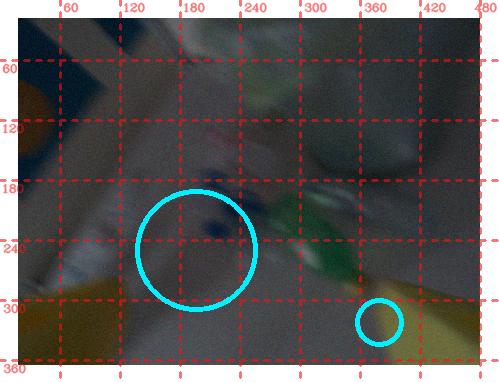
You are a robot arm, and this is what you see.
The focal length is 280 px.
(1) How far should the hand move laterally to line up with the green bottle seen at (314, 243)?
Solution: Right: 7.9 cm.
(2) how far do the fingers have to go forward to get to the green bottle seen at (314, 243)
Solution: 21.7 cm.
